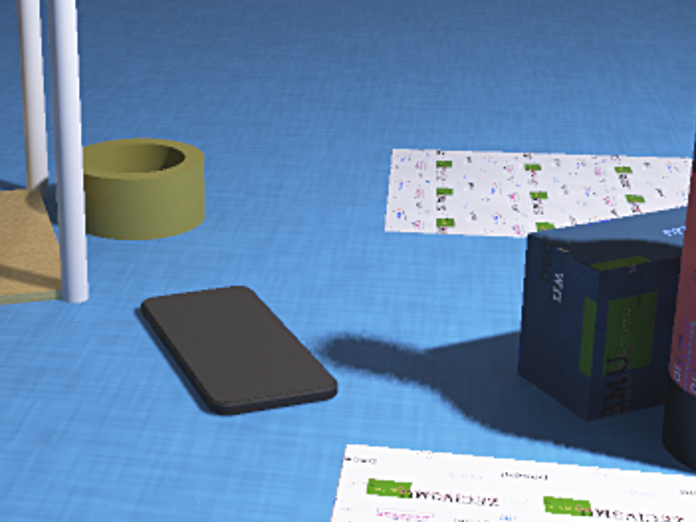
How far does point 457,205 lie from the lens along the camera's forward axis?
1100 millimetres

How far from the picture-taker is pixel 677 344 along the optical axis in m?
0.731

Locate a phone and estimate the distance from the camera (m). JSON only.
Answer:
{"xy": [236, 350], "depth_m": 0.824}

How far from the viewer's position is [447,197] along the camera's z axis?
111.8 centimetres

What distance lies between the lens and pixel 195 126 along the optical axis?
1.297m

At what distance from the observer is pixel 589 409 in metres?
0.774

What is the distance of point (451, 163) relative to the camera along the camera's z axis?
1.200m

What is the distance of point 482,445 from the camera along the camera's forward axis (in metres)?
0.747
